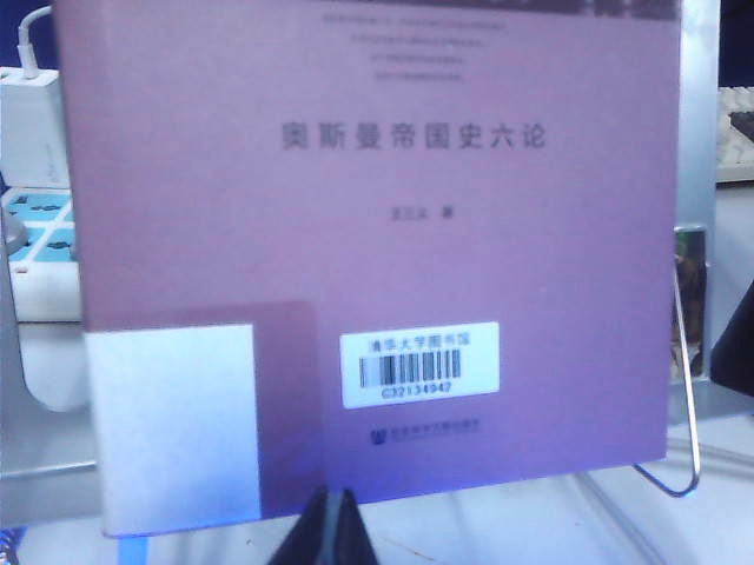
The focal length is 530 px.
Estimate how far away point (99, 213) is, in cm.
11.2
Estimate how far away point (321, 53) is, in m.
0.118
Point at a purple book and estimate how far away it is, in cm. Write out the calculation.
Location: (377, 234)
Edge pixels: (80, 268), (672, 268)
Span in the image = 672 - 80 = 592 px
Actual span ≈ 14.7 cm
Distance from the camera = focal length × actual span / span in the image = 530 × 14.7 / 592 = 13.2 cm
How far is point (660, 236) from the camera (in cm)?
14.5
